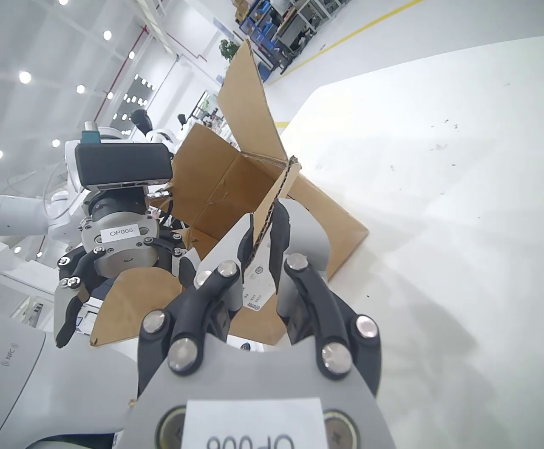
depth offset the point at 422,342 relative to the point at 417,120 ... -0.123 meters.
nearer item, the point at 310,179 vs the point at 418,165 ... The point at 418,165.
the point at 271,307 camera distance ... 0.280 meters.
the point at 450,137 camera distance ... 0.248 meters.
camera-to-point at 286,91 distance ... 3.732 meters.
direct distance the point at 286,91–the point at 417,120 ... 4.094 meters.
